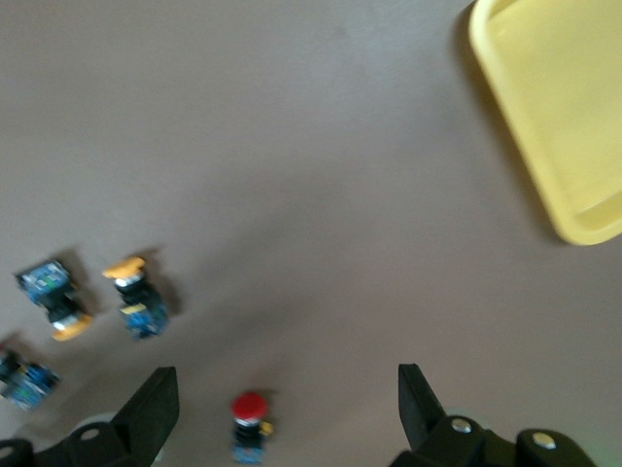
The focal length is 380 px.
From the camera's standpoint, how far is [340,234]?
39.1 cm

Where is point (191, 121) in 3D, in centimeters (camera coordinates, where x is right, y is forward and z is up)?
(-11.6, 35.7, 10.9)

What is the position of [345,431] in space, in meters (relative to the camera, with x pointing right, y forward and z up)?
(0.040, 0.463, -0.243)

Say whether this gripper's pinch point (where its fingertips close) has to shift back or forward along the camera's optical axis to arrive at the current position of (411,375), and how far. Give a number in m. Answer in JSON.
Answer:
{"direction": "back", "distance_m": 0.028}

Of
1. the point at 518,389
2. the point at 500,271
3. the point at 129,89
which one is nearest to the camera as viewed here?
the point at 129,89

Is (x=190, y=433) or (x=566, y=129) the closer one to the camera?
(x=566, y=129)

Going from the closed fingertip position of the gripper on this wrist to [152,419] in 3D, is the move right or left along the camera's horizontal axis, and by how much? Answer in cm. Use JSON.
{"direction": "left", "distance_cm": 4.3}

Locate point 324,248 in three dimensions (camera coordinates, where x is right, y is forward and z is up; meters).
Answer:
(0.011, 0.395, -0.014)

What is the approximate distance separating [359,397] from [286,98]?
13.62 inches

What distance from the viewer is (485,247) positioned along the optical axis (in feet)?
1.301

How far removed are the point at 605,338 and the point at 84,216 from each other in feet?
1.938

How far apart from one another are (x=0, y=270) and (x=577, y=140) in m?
0.609

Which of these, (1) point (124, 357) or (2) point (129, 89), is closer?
(2) point (129, 89)

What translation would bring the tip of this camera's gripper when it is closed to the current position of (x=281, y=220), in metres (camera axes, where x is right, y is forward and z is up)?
(-0.022, 0.223, 0.075)

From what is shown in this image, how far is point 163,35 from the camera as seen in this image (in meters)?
0.336

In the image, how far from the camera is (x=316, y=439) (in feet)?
1.527

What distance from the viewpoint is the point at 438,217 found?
0.387m

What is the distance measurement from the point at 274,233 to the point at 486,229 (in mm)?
221

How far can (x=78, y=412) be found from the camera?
45.0cm

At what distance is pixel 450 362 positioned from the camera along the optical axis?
0.437 m

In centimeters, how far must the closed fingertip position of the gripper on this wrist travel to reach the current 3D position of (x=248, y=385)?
31.0

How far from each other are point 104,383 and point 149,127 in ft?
0.992

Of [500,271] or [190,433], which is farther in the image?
[190,433]

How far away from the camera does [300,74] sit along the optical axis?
1.138 feet

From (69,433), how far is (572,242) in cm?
61.2

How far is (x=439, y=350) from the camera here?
43.2 cm

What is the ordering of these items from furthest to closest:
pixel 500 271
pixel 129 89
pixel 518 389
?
pixel 518 389
pixel 500 271
pixel 129 89
